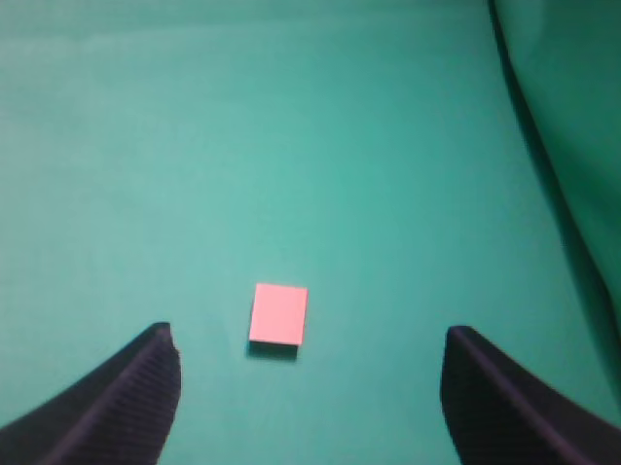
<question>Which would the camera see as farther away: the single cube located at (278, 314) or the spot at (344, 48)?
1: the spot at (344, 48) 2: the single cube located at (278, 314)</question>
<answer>1</answer>
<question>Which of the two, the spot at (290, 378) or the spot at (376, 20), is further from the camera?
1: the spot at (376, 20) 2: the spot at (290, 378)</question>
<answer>1</answer>
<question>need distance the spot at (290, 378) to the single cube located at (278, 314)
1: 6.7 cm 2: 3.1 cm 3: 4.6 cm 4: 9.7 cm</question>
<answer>3</answer>
